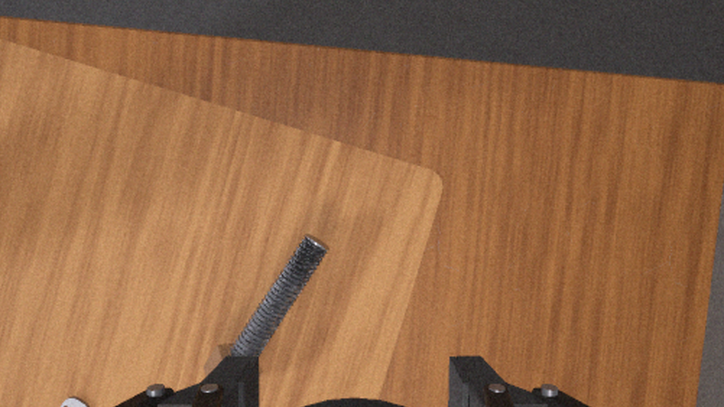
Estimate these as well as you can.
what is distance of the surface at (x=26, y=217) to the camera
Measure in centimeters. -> 31.0
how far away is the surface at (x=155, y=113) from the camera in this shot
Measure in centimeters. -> 31.0
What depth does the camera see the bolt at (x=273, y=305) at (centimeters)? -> 29.4
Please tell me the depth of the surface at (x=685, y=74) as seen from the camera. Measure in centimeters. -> 126.3
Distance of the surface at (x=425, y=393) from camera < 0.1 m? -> no
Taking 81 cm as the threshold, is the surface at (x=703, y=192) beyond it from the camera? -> no
